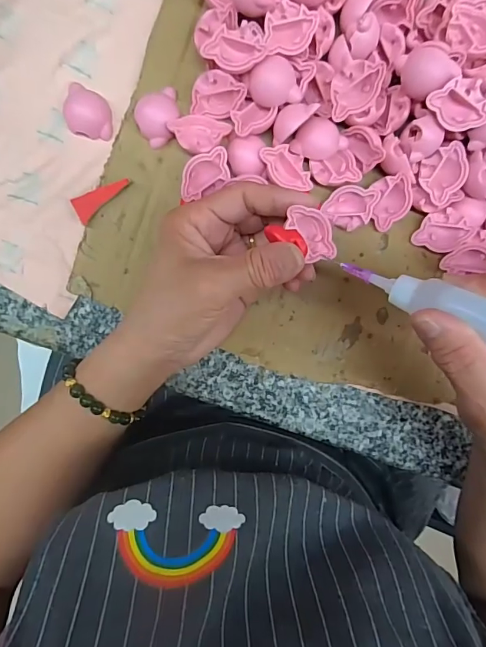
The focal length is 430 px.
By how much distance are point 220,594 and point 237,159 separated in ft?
0.794

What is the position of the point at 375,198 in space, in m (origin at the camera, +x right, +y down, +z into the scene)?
(0.085, -0.080, 0.276)

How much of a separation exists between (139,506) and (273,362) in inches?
5.05

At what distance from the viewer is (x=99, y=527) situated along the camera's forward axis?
0.219m

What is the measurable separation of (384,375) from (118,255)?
20.3 centimetres

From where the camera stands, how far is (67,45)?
274 mm

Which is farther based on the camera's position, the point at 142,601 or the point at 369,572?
the point at 369,572

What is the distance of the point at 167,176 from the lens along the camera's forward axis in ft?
0.935

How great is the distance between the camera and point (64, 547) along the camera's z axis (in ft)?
0.696

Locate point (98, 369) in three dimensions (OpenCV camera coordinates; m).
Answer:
(-0.084, 0.027, 0.255)

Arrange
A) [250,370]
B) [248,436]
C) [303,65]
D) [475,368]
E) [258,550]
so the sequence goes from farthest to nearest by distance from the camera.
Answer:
[248,436], [250,370], [303,65], [258,550], [475,368]

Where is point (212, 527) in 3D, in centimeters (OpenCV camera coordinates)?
(-1.6, 10.5, 22.4)

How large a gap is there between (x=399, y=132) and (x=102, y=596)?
30.9cm

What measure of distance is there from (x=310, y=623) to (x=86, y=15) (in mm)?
365

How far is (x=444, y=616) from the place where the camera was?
0.738 feet

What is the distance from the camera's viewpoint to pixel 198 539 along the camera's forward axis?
21.9 cm

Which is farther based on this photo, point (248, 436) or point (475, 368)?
point (248, 436)

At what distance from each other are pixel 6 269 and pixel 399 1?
29.6 cm

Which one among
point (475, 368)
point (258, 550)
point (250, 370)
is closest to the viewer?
point (475, 368)

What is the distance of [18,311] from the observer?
28.9 centimetres

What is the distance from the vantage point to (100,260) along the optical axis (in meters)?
0.285

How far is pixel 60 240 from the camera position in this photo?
0.285m

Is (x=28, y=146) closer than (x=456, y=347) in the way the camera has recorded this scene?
No
